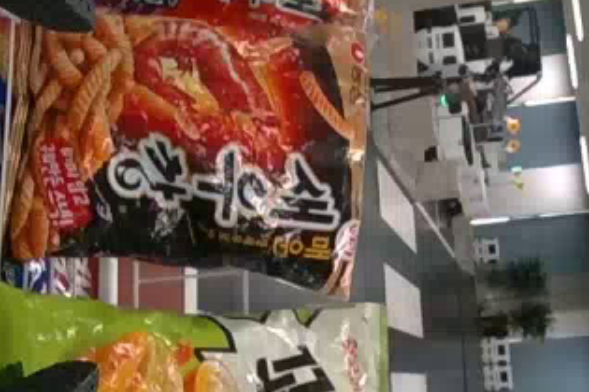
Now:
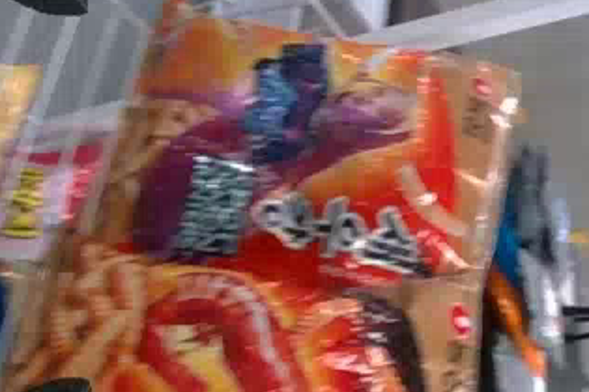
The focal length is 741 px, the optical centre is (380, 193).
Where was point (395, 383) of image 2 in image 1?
[321, 94]
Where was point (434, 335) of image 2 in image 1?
[342, 62]
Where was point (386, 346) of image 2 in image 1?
[311, 69]
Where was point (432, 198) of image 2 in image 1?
out of view
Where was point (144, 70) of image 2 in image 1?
out of view
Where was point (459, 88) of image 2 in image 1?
out of view
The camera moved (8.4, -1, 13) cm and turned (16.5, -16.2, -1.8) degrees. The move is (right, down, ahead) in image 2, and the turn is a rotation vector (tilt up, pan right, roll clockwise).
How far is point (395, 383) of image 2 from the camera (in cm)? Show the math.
In image 1: (321, 94)
Lens distortion: small
Without the rotation = (321, 94) rotated by (-16.5, 16.2, 1.8) degrees = (534, 312)
Disparity in x = 534 − 395 = 139 px
Pixels from centre = 534 − 380 = 154 px
Depth = (focal length × move right − pixels from centre × move ahead) / disparity = (741 × 8.4 − 154 × 13) / 139 = (6224.4 − 2002) / 139 = 4222.4 / 139 = 30.4 cm
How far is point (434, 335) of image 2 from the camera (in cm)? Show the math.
In image 1: (342, 62)
Lens distortion: small
Without the rotation = (342, 62) rotated by (-16.5, 16.2, 1.8) degrees = (556, 280)
Disparity in x = 556 − 434 = 122 px
Pixels from centre = 556 − 380 = 176 px
Depth = (focal length × move right − pixels from centre × move ahead) / disparity = (741 × 8.4 − 176 × 13) / 122 = (6224.4 − 2288) / 122 = 3936.4 / 122 = 32.3 cm
